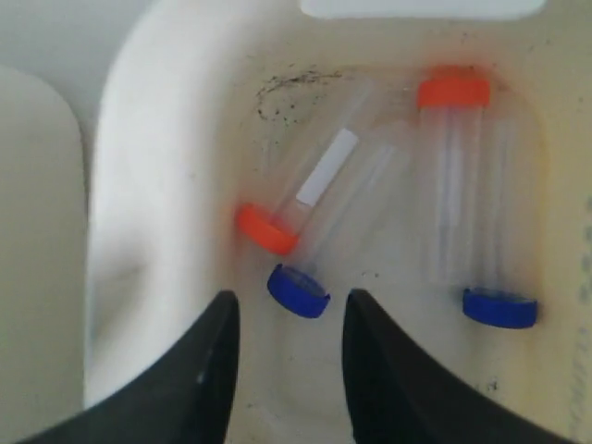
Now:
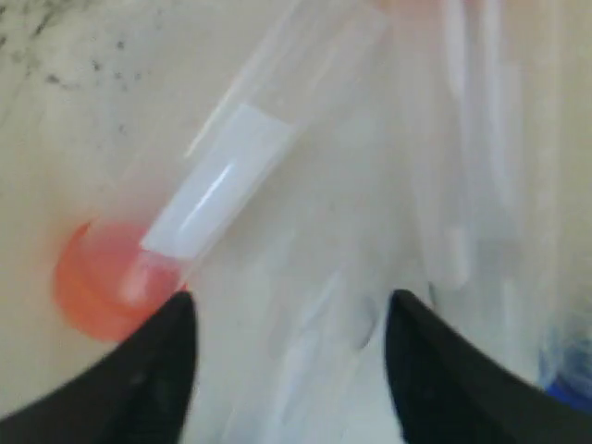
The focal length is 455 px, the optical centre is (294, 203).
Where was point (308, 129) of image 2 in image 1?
[366, 160]
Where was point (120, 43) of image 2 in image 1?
[292, 105]
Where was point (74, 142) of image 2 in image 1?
[257, 141]
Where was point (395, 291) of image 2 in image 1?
on the gripper
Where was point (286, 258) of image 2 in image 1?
[338, 223]
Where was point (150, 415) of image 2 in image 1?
on the gripper
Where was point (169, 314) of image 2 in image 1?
on the gripper
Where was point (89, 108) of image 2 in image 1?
[268, 129]
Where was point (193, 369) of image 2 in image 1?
on the gripper
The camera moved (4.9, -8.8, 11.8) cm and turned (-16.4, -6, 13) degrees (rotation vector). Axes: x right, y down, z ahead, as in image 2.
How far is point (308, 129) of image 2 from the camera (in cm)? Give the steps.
Same point in image 1: (366, 160)
Lens distortion: small
With the camera's turn undone = (366, 160) rotated by (16.4, 6, -13) degrees = (395, -4)
Disparity in y = -4 − 129 = -133 px
Pixels from centre = -4 − 203 = -207 px
Depth = (focal length × move down − pixels from centre × move ahead) / disparity = (455 × (-8.8) − (-207) × 11.8) / (-133) = (-4004 − (-2442.6)) / (-133) = -1561.4 / (-133) = 11.7 cm
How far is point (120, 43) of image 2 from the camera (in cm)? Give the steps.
Same point in image 1: (292, 105)
Lens distortion: small
With the camera's turn undone = (292, 105) rotated by (16.4, 6, -13) degrees = (302, -46)
Disparity in x = 302 − 120 = 182 px
Pixels from centre = 302 − 294 = 8 px
Depth = (focal length × move right − pixels from centre × move ahead) / disparity = (455 × 4.9 − 8 × 11.8) / 182 = (2229.5 − 94.4) / 182 = 2135.1 / 182 = 11.7 cm
